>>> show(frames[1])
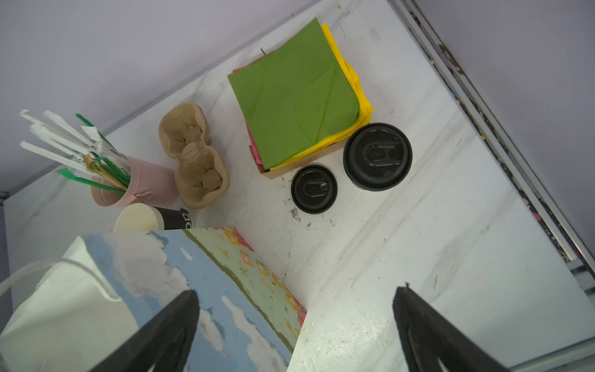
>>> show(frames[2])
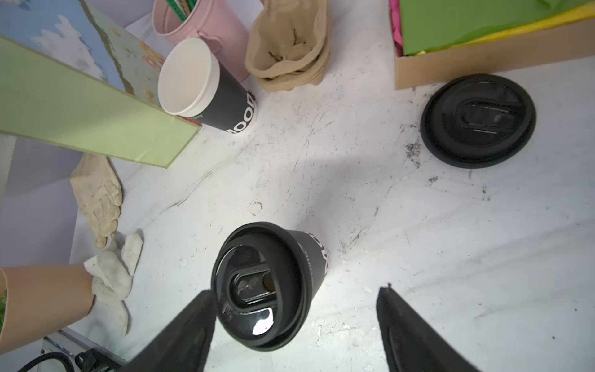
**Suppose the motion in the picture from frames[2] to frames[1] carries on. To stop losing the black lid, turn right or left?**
left

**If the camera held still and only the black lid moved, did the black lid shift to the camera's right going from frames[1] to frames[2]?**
yes

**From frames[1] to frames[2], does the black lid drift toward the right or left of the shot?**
right

